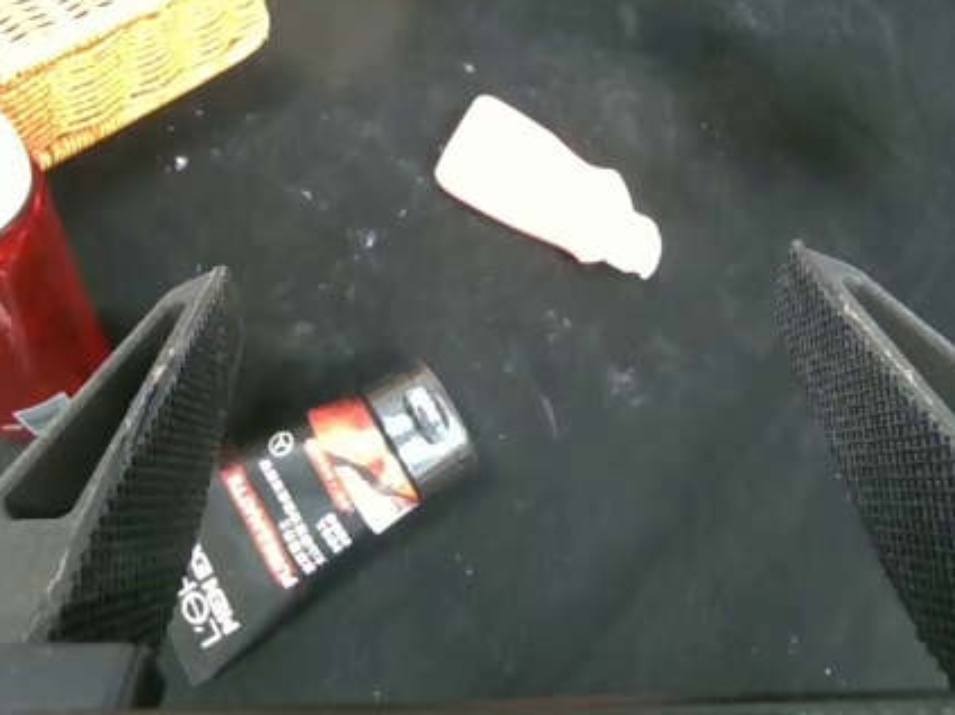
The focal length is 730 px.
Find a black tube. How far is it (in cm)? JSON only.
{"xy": [314, 488], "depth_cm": 25.9}
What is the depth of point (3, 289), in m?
0.169
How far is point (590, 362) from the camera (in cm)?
34.8
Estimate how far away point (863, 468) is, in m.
0.097
